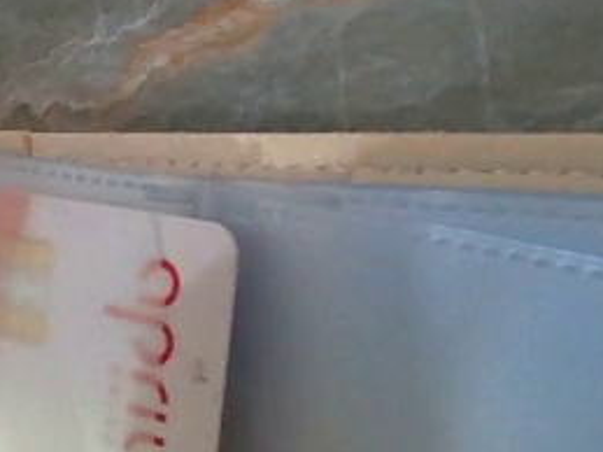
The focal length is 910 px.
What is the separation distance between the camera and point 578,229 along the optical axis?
78mm

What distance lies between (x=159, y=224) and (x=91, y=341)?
0.015m

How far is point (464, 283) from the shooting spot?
81 mm

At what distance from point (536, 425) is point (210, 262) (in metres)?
0.031

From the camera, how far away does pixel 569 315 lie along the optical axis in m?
0.077

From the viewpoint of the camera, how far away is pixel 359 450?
0.085 metres

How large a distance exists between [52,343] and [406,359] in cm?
3.7

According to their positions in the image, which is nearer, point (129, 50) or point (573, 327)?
point (573, 327)

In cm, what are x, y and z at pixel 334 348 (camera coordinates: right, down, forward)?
(0.3, 1.1, 8.6)

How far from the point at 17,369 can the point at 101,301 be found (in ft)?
0.047

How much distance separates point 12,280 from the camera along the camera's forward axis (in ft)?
0.318

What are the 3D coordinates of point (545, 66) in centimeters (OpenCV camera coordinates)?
(2.0, -1.4, 8.2)

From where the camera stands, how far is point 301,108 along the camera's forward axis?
92 mm

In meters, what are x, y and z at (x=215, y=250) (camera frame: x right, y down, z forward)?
(-0.008, 0.002, 0.085)

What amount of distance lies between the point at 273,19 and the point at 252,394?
3.8cm

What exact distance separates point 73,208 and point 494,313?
0.141 ft

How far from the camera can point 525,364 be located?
78mm

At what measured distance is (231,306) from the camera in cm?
8.5

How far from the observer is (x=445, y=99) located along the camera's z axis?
8.6cm
